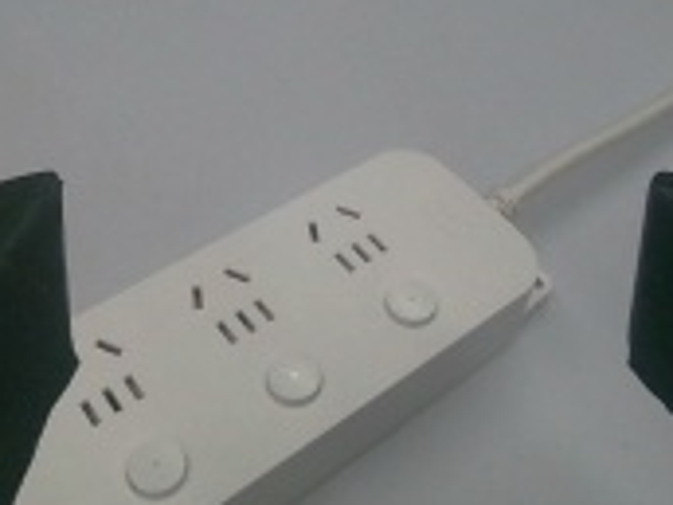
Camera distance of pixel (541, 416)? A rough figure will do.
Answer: The camera is 27 cm from pixel (541, 416).
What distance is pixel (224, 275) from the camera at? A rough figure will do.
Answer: Maybe 25 cm.
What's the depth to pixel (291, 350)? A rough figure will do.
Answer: Around 23 cm.
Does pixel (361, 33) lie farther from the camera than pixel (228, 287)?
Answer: yes
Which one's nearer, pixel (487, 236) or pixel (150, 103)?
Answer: Pixel (487, 236) is closer to the camera.
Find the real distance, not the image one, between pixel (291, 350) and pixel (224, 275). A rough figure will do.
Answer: My estimate is 3 cm.
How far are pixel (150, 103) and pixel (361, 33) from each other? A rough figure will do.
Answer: I get 10 cm.
